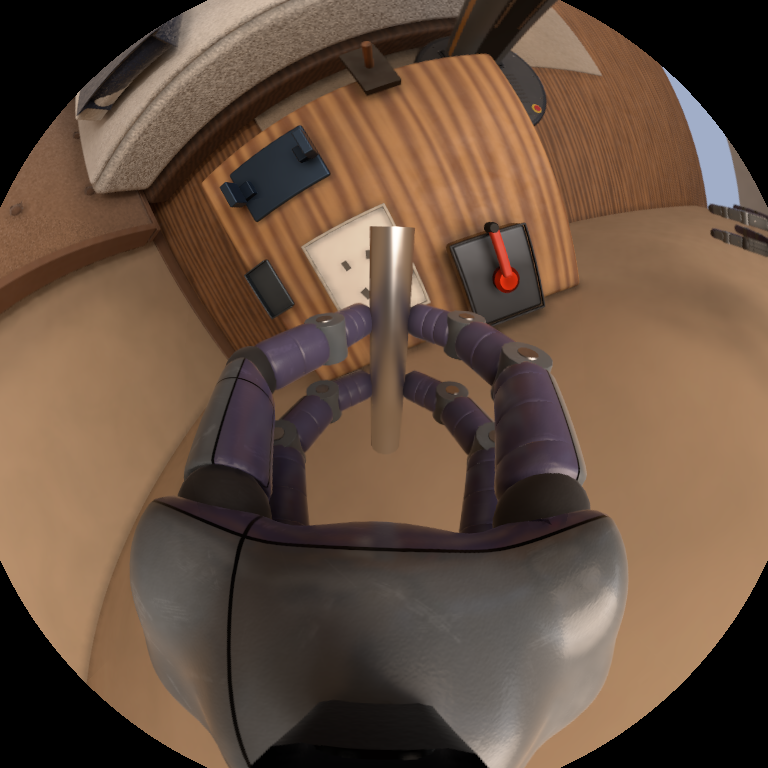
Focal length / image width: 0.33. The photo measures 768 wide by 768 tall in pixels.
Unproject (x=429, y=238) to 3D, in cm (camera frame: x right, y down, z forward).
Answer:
(8.8, -28.1, 43.1)

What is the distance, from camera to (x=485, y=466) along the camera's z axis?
0.317ft

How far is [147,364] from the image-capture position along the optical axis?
0.842m

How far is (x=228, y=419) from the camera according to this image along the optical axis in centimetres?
5.5

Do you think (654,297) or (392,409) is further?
(654,297)

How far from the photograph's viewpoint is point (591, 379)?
0.272 metres

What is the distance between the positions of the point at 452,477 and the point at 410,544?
10.82 inches

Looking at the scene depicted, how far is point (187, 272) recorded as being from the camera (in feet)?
3.773

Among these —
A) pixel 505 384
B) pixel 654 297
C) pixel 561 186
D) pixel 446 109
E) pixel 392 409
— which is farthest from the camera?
pixel 561 186

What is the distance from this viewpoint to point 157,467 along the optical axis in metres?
0.752

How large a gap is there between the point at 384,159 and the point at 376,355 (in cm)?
44.6

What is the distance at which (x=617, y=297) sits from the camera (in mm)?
357

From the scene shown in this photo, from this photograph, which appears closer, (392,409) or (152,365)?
(392,409)

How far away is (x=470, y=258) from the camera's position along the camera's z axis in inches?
15.95

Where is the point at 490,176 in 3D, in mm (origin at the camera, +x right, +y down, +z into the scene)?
(205, -400, 345)

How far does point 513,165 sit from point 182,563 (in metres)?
0.615

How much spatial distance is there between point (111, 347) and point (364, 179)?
122.8cm

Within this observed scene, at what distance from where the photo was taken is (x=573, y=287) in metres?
0.463

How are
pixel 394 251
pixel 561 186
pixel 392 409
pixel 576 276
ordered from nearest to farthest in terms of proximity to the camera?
pixel 394 251, pixel 392 409, pixel 576 276, pixel 561 186

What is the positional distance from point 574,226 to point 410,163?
44.80 inches

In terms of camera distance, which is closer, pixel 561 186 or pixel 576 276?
pixel 576 276

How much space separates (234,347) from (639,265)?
1999 millimetres

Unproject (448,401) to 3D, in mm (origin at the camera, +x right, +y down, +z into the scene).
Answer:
(35, 10, 135)
